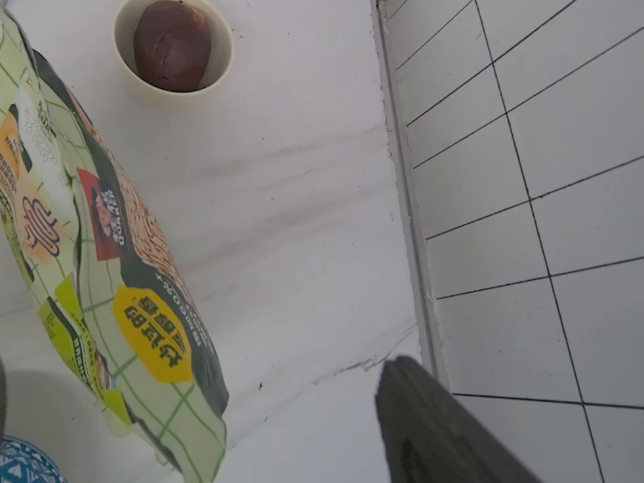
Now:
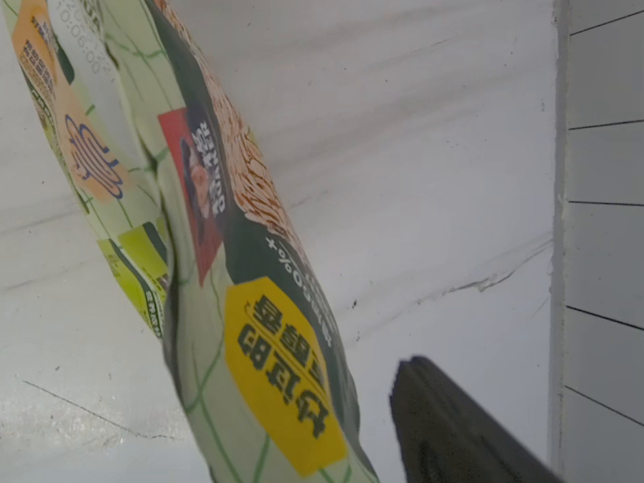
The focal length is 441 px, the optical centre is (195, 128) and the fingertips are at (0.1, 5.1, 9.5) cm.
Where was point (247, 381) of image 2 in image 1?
[128, 330]
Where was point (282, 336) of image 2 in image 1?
[156, 317]
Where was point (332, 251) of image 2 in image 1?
[237, 338]
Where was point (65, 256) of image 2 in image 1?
[10, 348]
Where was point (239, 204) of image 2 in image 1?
[137, 252]
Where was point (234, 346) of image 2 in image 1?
[121, 313]
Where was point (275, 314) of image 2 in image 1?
[153, 306]
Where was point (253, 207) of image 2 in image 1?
[149, 258]
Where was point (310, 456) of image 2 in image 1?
[165, 374]
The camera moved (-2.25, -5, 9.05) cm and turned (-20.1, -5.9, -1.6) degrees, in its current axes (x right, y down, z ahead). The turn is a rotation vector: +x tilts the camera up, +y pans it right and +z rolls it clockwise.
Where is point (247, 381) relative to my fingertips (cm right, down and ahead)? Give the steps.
Same point in image 1: (128, 330)
Lens distortion: small
With the camera's turn undone = (128, 330) rotated by (20.1, 5.9, 1.6) degrees = (175, 161)
Parallax in y = 161 - 381 = -220 px
Pixels from centre = 161 - 128 = 33 px
Depth = (focal length * move down - pixels from centre * move ahead) / parallax = (441 * (-5) - 33 * 9.05) / (-220) = (-2205 - 298.65) / (-220) = -2503.65 / (-220) = 11.4 cm
Right of the camera: about 1.4 cm
Down from the camera: about 6.1 cm
From the fingertips = (right, down, depth) - fingertips = (1.4, 6.1, 11.4) - (0.1, 5.1, 9.5) = (1.3, 1.0, 1.9) cm
Would the fingertips close on that exact spot? maybe
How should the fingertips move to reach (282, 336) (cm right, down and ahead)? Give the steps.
Same point in image 1: (156, 317)
Lens distortion: small
With the camera's turn undone = (156, 317) rotated by (20.1, 5.9, 1.6) degrees = (200, 151)
Parallax in y = 151 - 336 = -185 px
Pixels from centre = 151 - 128 = 23 px
Depth = (focal length * move down - pixels from centre * move ahead) / parallax = (441 * (-5) - 23 * 9.05) / (-185) = (-2205 - 208.15) / (-185) = -2413.15 / (-185) = 13.0 cm
Right of the camera: about 2.6 cm
Down from the camera: about 5.7 cm
From the fingertips = (right, down, depth) - fingertips = (2.6, 5.7, 13.0) - (0.1, 5.1, 9.5) = (2.5, 0.6, 3.5) cm
Would the fingertips close on that exact spot? no
